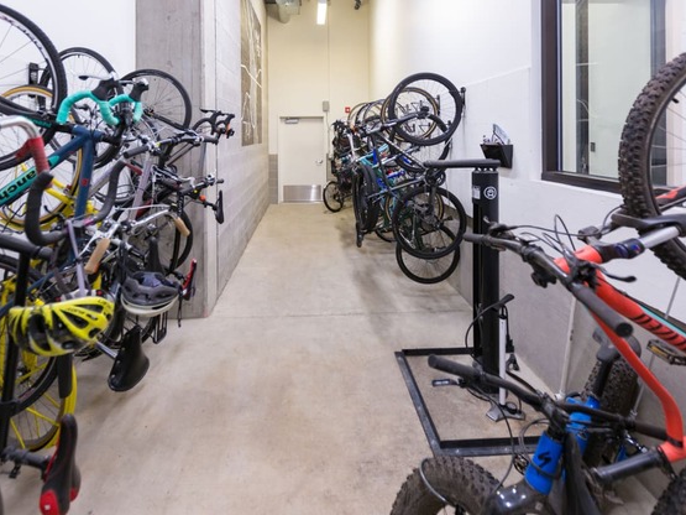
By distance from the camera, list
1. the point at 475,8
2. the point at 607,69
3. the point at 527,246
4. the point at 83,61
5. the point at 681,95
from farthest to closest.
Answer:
the point at 475,8
the point at 83,61
the point at 607,69
the point at 681,95
the point at 527,246

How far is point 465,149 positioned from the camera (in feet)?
12.6

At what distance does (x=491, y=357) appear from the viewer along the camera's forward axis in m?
2.35

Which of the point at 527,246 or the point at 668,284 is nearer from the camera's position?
the point at 527,246

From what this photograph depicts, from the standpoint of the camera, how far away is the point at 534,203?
2.56 meters

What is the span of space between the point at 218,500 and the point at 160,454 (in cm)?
41

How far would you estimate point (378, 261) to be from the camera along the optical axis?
514cm

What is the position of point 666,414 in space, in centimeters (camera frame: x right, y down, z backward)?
(70, 34, -107)

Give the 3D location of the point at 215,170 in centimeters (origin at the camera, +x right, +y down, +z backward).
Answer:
(-100, -68, -384)

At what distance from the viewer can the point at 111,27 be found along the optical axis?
9.70ft

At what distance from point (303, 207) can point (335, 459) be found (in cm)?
771

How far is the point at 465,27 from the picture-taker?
371cm

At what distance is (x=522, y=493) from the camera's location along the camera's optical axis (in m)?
0.99

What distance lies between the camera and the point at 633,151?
1137 millimetres

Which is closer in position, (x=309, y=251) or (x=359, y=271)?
(x=359, y=271)

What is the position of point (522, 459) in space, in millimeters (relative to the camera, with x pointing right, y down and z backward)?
(602, 679, -1656)

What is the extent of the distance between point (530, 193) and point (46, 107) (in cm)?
239

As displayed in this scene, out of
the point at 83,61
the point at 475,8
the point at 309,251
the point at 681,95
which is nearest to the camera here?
the point at 681,95

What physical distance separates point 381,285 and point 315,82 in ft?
22.8

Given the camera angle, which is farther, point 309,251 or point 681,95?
point 309,251

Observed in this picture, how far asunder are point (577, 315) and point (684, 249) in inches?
40.7

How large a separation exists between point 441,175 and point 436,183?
9cm

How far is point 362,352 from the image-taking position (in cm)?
298
